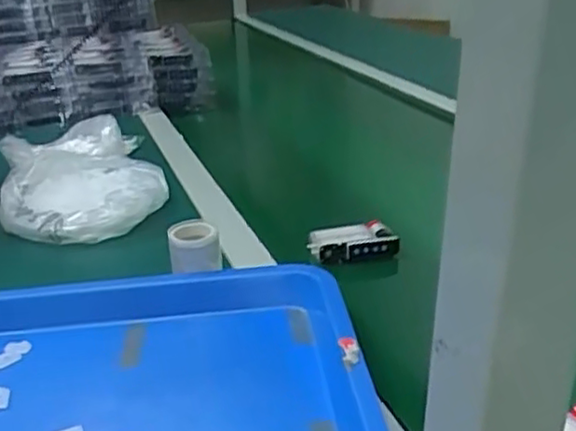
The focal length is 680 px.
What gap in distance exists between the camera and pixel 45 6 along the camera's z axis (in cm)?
136.4

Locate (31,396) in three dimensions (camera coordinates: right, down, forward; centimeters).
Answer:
(-19.1, 13.5, 48.7)

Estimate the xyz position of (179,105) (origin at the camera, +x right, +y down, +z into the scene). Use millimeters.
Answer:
(-194, -195, 1208)

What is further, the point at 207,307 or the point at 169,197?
the point at 169,197

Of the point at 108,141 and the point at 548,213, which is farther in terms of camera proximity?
the point at 108,141

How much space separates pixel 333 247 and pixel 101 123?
0.464 metres

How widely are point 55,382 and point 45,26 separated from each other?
1.147 meters

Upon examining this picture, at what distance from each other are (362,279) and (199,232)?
184mm

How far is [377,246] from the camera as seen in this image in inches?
26.21

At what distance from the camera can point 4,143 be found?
2.961ft

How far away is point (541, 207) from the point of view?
249mm

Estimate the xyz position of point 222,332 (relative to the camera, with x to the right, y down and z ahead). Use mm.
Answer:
(-54, 95, 548)

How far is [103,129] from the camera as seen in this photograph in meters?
0.948

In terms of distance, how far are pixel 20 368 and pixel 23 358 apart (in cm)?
1.2

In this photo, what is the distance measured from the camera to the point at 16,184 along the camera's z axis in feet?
2.490

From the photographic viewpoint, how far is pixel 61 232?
2.307 feet

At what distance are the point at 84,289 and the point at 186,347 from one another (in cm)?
10.4

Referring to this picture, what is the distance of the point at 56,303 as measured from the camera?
1.815 feet

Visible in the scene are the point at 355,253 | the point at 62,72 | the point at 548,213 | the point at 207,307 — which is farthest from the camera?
the point at 62,72

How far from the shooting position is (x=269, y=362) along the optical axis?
20.32 inches

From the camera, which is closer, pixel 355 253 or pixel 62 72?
pixel 355 253

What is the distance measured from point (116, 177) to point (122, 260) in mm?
164

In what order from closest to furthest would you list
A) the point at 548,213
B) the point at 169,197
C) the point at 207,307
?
the point at 548,213
the point at 207,307
the point at 169,197
